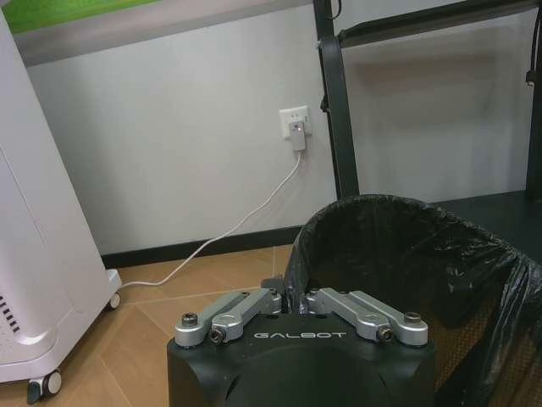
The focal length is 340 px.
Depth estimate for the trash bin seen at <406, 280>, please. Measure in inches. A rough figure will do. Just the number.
12
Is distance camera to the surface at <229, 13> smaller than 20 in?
No.
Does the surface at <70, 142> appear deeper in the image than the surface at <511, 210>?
Yes.
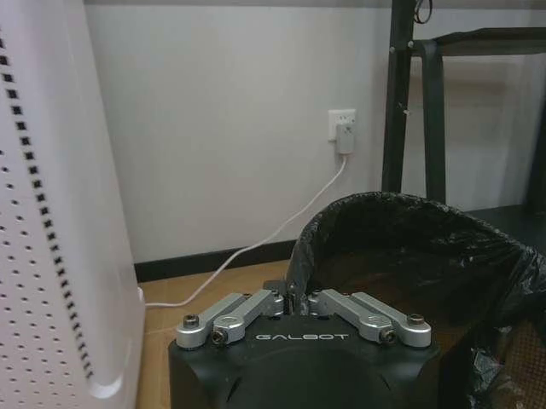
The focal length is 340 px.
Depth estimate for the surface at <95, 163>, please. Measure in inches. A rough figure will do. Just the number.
18
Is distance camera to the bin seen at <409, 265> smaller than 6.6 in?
No.
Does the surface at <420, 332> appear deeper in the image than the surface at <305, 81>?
No.
